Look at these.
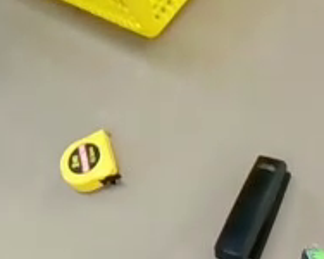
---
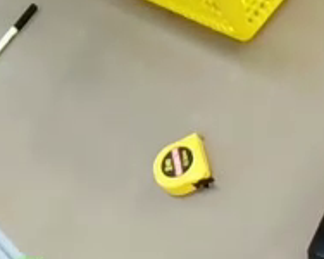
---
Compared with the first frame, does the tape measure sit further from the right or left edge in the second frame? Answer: left
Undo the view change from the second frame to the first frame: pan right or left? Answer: left
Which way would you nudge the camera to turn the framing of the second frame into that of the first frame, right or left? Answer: right
